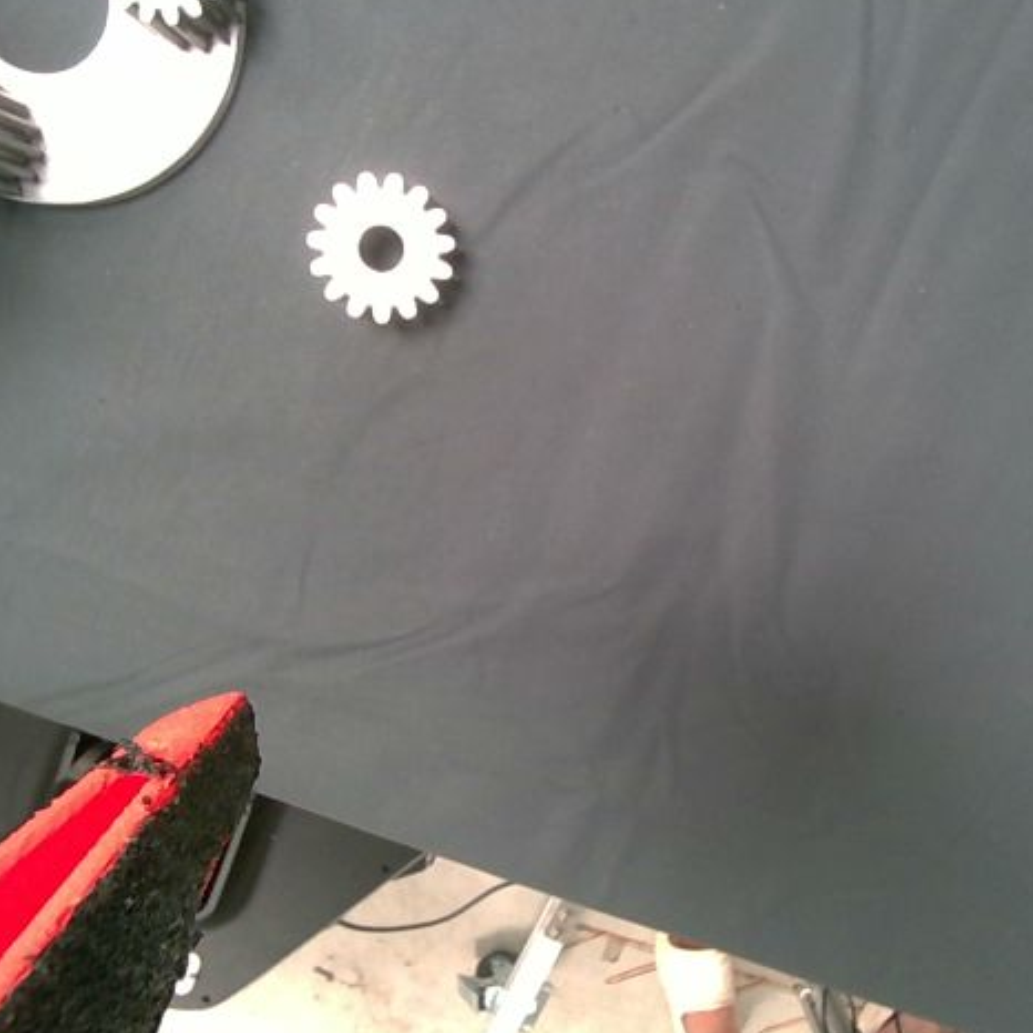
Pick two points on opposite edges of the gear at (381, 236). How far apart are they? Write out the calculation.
Physical span ≈ 5.0 cm
Edge pixels: (381, 182), (381, 322)
Span in the image = 322 - 182 = 140 px
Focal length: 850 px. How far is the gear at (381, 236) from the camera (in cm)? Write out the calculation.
Depth = focal length * physical span / span in the image = 850 * 5.0 / 140 = 30.4 cm
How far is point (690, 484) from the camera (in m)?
0.36
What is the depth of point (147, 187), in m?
0.32
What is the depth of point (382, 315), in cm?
31.4
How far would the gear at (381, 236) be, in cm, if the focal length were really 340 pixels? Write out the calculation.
Depth = focal length * physical span / span in the image = 340 * 5.0 / 140 = 12.1 cm
